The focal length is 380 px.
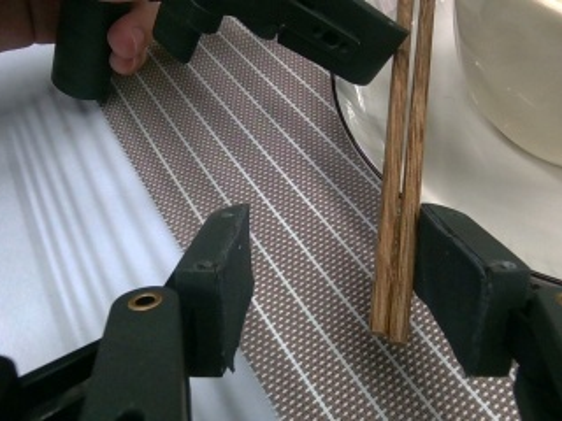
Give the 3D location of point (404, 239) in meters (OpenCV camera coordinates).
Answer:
(0.030, 0.007, 0.092)

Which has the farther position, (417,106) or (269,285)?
(269,285)

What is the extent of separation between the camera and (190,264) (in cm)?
7.3

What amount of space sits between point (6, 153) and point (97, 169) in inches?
2.08

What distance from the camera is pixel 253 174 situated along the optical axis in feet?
0.54

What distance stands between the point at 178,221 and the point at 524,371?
0.417ft

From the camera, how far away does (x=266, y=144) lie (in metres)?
0.17

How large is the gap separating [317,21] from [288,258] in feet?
0.26

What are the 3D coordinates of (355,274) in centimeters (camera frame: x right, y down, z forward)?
(2.7, 2.3, 13.4)

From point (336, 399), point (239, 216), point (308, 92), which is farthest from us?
point (308, 92)

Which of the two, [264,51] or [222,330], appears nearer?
[222,330]

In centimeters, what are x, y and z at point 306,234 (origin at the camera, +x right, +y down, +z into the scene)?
(1.0, 0.9, 14.5)

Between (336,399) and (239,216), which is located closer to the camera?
(239,216)

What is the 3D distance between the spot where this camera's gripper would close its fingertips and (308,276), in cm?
3.0

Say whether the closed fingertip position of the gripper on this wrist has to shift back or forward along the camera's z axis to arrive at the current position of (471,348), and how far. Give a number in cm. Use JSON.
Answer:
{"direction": "back", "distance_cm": 4.1}

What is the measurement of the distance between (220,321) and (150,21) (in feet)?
0.49

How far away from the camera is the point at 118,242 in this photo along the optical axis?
0.512 feet

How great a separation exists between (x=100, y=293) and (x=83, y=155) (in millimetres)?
74

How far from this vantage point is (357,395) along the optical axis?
0.375ft

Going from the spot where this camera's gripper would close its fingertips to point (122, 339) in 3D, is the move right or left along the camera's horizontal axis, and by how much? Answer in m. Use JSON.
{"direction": "left", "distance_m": 0.040}

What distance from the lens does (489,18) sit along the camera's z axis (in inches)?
3.89

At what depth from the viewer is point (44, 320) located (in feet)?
0.47

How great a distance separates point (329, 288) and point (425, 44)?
8.4 cm

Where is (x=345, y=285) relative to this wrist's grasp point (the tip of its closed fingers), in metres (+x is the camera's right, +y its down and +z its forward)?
(0.007, 0.020, 0.021)

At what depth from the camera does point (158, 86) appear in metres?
0.20

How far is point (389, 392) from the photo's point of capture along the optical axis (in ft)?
0.37

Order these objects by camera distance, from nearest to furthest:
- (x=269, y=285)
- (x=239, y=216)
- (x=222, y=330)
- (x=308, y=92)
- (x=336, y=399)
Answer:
(x=222, y=330) → (x=239, y=216) → (x=336, y=399) → (x=269, y=285) → (x=308, y=92)
